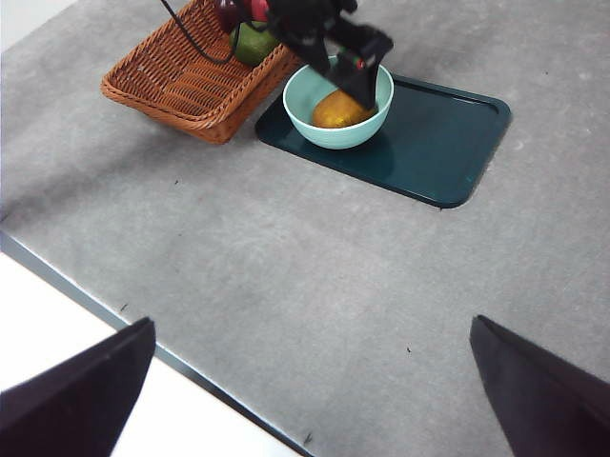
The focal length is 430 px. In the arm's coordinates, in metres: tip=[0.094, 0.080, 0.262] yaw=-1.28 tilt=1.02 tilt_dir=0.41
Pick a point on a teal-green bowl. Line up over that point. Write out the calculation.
Teal-green bowl: pixel (306, 89)
Going straight down, the gripper lands: below the image
Error right in the image ≈ -0.044 m
Error up in the image ≈ 0.369 m
Image right, in the arm's axes = (cos(yaw), sin(yaw)) = (cos(-1.28), sin(-1.28)) = (0.287, -0.958)
Image up, in the arm's axes = (-sin(yaw), cos(yaw)) = (0.958, 0.287)
Move = error right × image right + error up × image up = -0.044 × (0.287, -0.958) + 0.369 × (0.958, 0.287) = (0.341, 0.148) m
Target = tip + move = (0.094, 0.080) + (0.341, 0.148) = (0.435, 0.228) m
Distance to move = √(0.341² + 0.148²) = 0.372 m
Already lined up (within 0.02 m)? 0.372 ≥ 0.02, so no
